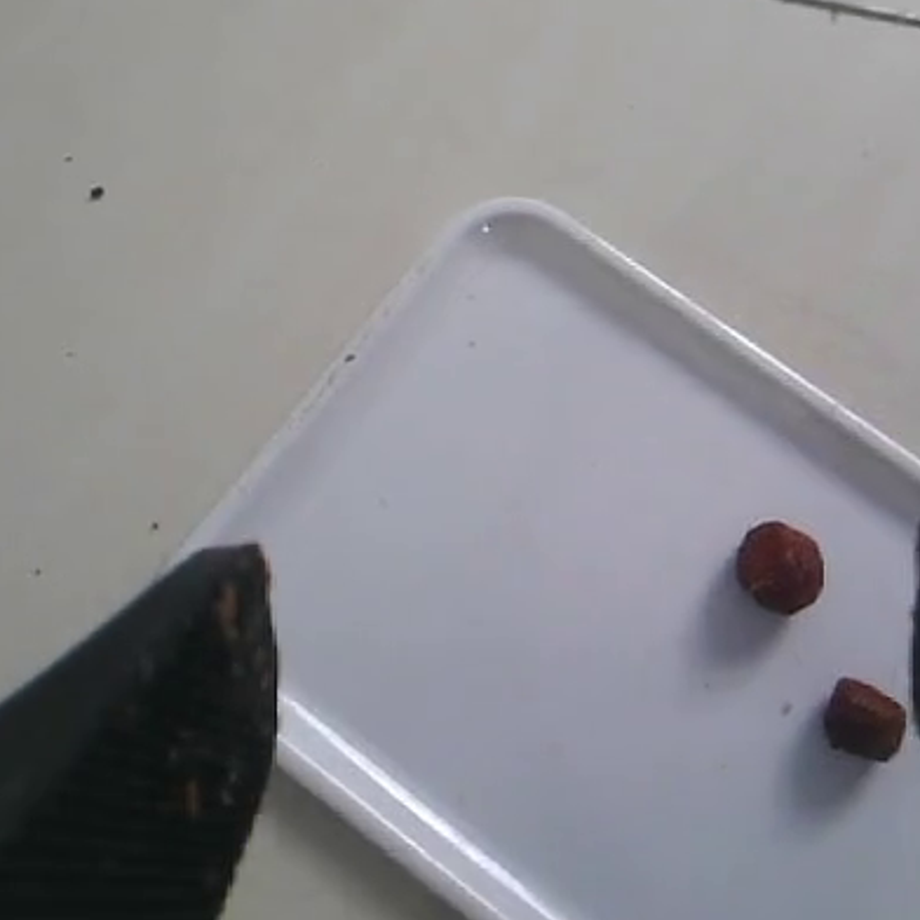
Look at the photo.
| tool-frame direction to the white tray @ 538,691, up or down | Down |
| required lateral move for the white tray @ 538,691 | Left |
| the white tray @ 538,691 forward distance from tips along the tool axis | 202 mm |
